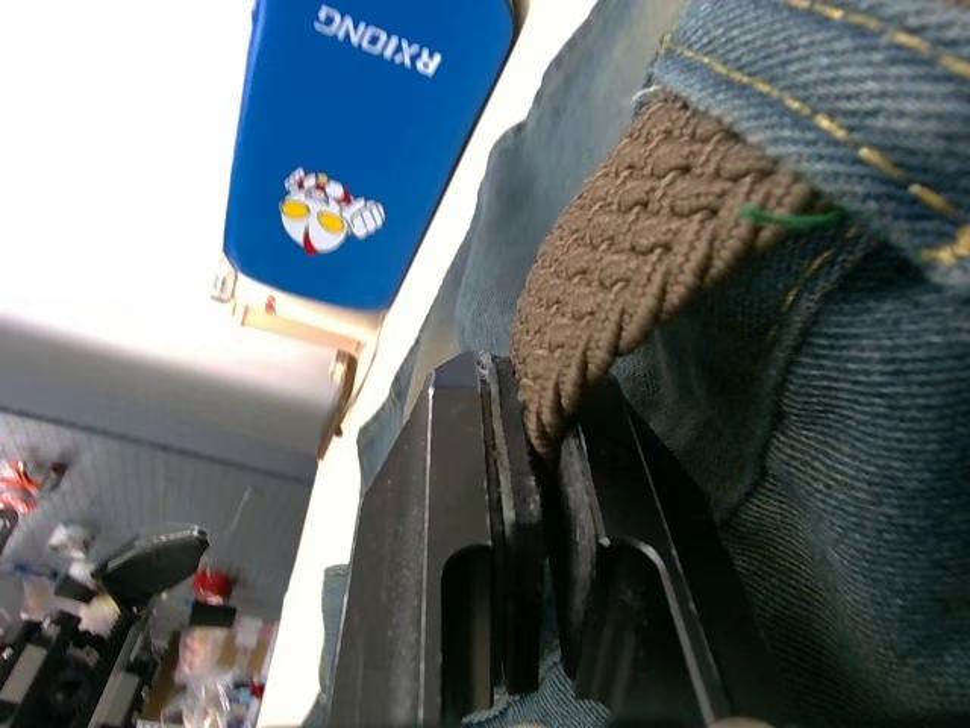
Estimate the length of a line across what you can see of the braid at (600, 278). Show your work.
Physical size ≈ 3.8 cm
Edges: (512, 360), (749, 142)
Size in the image = √((749 - 512)² + (360 - 142)²) = 322 px
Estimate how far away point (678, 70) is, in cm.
6.4
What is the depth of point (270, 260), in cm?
69.3
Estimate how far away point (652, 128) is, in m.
0.067
